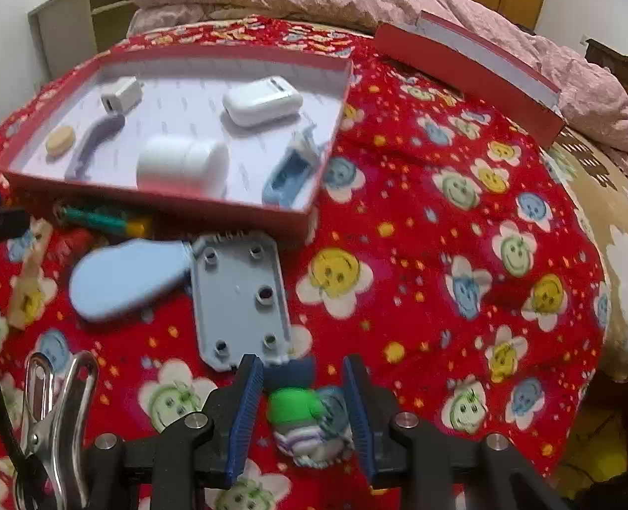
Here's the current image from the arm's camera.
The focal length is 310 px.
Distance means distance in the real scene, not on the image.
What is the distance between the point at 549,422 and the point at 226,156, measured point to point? 27.7 cm
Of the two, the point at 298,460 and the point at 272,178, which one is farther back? the point at 272,178
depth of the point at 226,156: 16.0 cm
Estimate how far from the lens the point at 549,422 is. 14.5 cm
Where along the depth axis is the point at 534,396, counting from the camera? 15.4 cm
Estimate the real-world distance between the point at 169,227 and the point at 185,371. 8.3 cm
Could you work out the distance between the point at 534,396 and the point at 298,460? 16.8 cm
